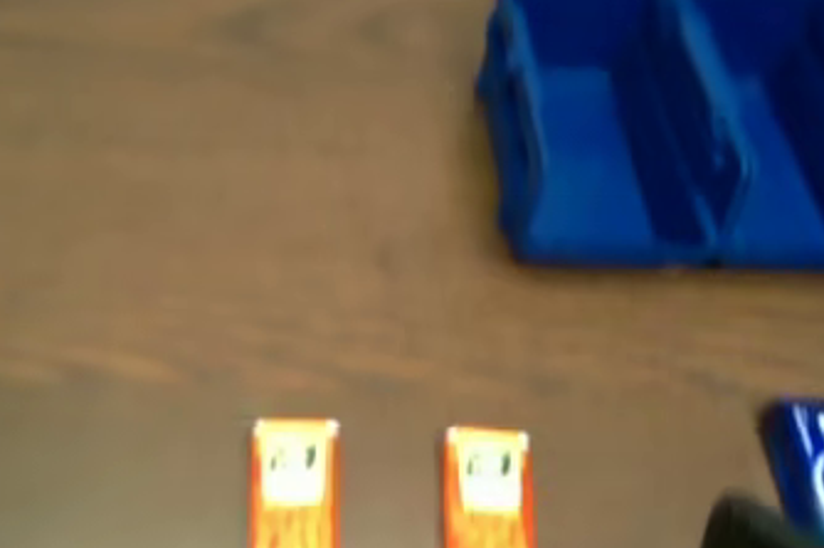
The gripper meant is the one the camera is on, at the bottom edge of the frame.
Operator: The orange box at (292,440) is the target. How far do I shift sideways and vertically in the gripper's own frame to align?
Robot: 1.6 cm left / 16.2 cm down
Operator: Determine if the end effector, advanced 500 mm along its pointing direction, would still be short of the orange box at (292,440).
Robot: no
